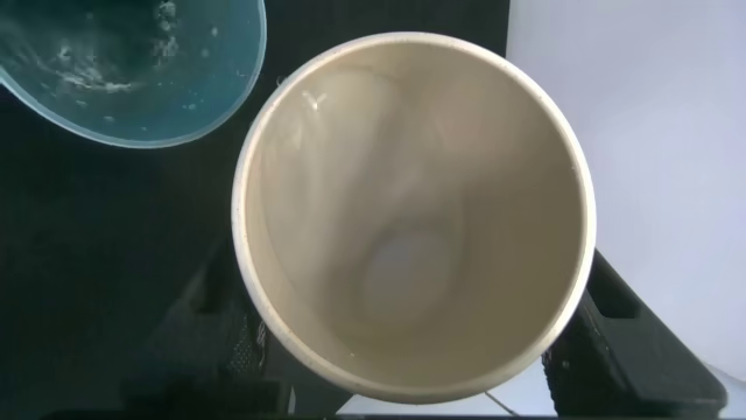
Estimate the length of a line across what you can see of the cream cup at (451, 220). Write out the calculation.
Real size ≈ 7.2 cm
Edge pixels: (232, 199), (595, 235)
Size in pixels = √((595 - 232)² + (235 - 199)²) = 365 px
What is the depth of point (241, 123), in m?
0.238
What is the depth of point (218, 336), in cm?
7.2
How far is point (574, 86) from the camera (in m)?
0.400
